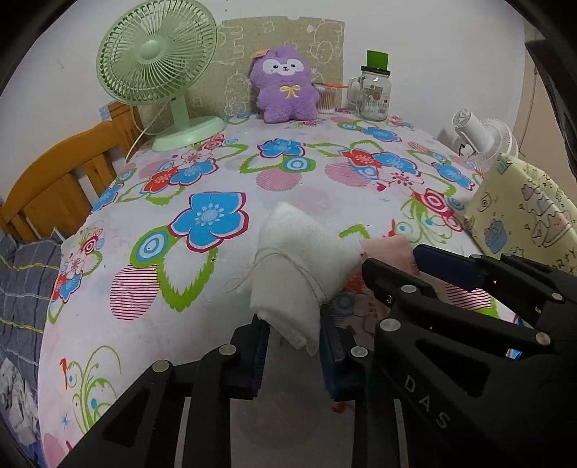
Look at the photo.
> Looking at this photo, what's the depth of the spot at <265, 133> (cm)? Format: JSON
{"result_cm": 36.5}
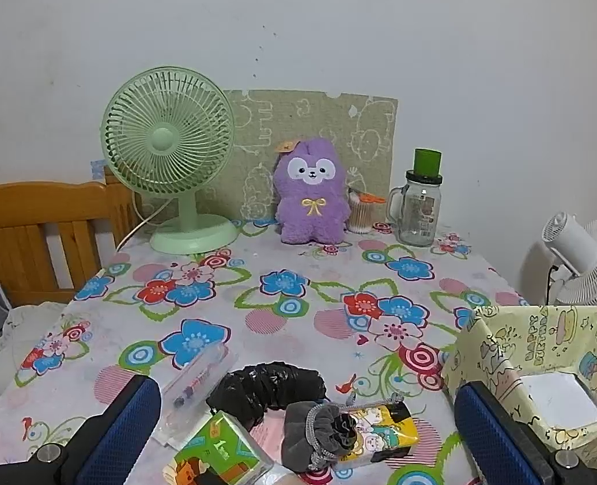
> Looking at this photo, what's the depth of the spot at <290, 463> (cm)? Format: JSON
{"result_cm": 22.4}
